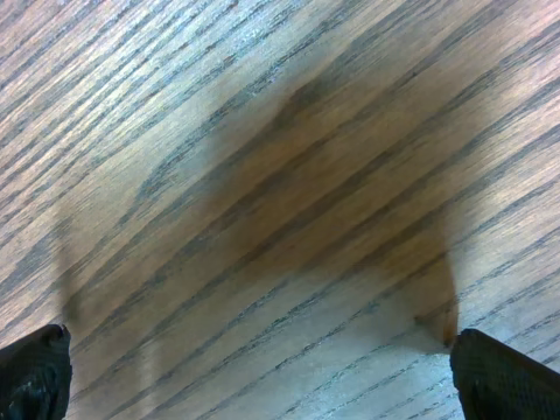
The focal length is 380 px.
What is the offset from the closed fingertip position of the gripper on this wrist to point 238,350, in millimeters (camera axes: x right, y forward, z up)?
(-9, 8, -4)

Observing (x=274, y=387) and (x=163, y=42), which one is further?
(x=274, y=387)

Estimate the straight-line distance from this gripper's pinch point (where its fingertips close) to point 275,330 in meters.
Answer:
0.007

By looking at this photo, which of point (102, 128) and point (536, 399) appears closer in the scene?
point (536, 399)

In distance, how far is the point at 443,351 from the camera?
101mm

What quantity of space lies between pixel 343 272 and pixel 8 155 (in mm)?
89

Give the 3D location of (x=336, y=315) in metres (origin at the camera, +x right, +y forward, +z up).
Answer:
(0.015, 0.099, -0.028)

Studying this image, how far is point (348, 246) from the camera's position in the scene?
0.094m

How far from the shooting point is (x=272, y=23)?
0.082m

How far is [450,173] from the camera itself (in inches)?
3.50

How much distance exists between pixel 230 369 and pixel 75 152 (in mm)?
70

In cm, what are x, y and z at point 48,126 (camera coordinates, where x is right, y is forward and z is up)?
(-5.6, 9.0, 2.0)

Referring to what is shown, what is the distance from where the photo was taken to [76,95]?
0.288ft

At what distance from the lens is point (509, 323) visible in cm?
9.8

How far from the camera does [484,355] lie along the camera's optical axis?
0.273ft

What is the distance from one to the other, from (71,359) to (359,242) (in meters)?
0.088

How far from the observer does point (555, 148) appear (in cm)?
8.7

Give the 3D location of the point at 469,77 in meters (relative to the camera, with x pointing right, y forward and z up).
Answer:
(0.042, 0.084, 0.029)

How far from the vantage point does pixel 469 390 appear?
8.9 cm

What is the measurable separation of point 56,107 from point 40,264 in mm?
42

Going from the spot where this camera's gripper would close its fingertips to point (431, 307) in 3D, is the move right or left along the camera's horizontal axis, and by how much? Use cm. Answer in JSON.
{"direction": "right", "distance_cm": 4.1}

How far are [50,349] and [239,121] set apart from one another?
0.069 m

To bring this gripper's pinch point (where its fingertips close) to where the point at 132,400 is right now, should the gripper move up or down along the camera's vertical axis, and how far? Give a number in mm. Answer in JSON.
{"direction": "down", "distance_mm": 21}

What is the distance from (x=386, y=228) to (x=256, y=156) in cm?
3.6

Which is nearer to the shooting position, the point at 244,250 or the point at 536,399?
the point at 536,399
